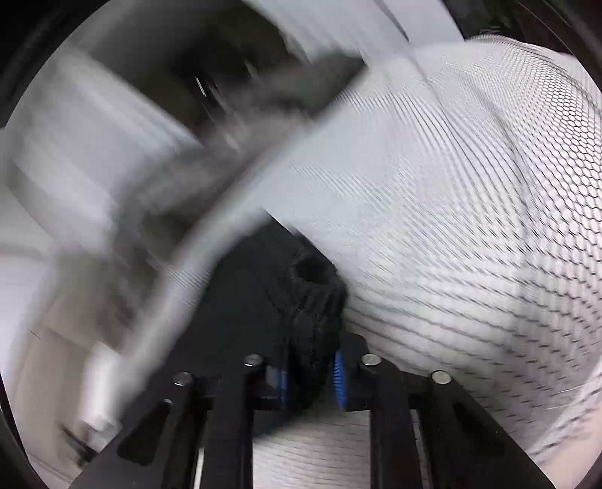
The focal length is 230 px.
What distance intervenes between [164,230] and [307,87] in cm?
60.8

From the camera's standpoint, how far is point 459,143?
18.3 cm

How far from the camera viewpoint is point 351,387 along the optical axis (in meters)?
0.070

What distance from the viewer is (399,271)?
170 millimetres

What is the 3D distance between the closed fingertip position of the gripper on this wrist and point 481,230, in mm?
137

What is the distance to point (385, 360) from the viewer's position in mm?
78

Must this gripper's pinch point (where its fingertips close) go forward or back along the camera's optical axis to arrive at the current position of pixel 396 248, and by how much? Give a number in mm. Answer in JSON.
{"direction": "forward", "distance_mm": 57}

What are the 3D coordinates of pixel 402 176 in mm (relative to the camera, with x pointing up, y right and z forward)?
(87, 103, 226)

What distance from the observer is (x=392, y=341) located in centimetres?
13.9

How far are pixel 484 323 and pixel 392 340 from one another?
0.204 ft

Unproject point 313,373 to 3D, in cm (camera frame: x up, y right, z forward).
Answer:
(-5.7, 0.3, 10.4)

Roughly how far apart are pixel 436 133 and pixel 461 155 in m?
0.063

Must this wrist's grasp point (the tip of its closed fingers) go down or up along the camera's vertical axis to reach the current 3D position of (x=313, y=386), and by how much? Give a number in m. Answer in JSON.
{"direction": "down", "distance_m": 0.030}

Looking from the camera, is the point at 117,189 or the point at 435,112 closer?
the point at 435,112

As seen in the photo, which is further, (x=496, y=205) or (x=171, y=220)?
(x=171, y=220)

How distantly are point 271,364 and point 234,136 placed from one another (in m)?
0.717

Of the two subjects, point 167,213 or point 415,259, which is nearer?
point 415,259

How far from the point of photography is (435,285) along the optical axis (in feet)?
0.465

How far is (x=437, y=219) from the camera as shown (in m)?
0.168

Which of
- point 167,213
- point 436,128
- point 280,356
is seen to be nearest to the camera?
point 280,356

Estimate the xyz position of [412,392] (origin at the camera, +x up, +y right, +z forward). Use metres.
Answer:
(-0.047, 0.036, 0.064)

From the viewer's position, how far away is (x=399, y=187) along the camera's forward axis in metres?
0.222

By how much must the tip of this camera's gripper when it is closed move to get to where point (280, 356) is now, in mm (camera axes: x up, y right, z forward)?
(-3, -12, -43)

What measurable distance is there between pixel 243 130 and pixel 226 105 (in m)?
3.259

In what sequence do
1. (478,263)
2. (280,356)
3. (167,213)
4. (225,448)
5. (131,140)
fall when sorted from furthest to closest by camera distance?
(131,140) → (167,213) → (478,263) → (280,356) → (225,448)

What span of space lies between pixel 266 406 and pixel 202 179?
2.155ft

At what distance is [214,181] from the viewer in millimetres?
602
